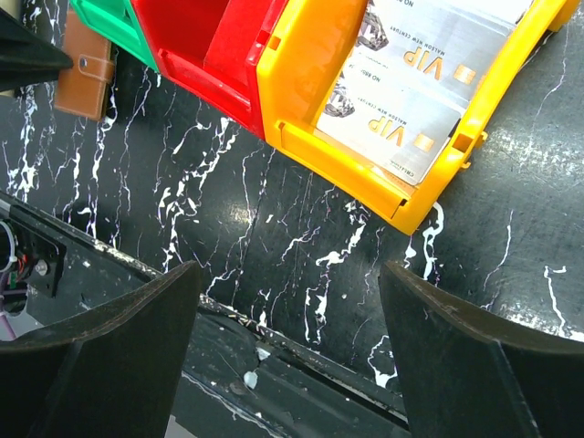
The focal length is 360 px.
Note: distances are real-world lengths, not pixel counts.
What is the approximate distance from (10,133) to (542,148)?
1.892 feet

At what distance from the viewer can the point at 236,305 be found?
0.317m

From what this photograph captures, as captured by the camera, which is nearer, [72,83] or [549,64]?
[549,64]

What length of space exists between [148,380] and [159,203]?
0.277 m

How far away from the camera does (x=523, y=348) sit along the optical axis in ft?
0.199

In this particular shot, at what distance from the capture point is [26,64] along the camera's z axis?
0.337m

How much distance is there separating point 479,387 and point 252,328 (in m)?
0.260

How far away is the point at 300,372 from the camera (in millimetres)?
297

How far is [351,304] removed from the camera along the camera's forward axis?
27.0 cm

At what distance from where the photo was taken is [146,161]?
355 mm

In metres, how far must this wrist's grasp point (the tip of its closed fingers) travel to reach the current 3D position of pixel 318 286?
0.137

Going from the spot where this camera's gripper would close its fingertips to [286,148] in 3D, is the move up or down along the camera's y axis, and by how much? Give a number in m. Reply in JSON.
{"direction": "up", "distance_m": 0.070}

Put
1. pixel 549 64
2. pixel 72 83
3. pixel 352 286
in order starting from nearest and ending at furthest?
pixel 549 64
pixel 352 286
pixel 72 83

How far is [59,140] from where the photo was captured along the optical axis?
41.5cm

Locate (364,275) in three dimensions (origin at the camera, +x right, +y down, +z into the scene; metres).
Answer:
(0.053, 0.039, 0.264)

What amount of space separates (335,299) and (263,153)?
131 millimetres

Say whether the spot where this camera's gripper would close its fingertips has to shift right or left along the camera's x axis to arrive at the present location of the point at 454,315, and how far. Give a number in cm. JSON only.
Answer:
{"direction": "right", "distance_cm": 4.2}

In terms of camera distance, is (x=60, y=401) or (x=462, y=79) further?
(x=462, y=79)

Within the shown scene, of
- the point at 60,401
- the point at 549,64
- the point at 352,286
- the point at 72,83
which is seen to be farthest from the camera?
the point at 72,83

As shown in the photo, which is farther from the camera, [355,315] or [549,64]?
[355,315]

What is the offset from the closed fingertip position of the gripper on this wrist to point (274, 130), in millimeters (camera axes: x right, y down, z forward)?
(-11, -81, 89)

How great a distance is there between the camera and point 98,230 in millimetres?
394

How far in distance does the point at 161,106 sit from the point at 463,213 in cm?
28.2

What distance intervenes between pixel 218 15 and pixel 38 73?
22.0 centimetres

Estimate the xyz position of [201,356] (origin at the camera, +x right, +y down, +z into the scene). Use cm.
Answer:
(-8.8, 12.8, 34.2)

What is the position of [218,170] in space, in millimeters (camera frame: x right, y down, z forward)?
(-65, -46, 317)

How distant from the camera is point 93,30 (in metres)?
0.332
